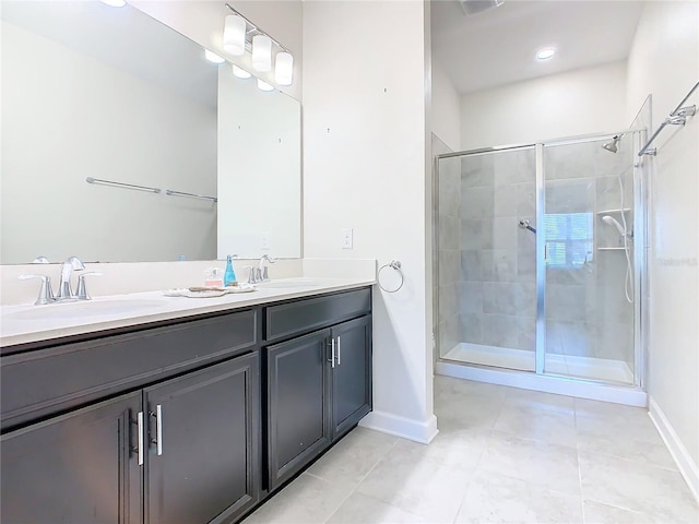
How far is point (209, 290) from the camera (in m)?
1.46
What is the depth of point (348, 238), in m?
2.19
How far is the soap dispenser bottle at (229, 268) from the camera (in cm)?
179.4
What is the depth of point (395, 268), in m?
2.03
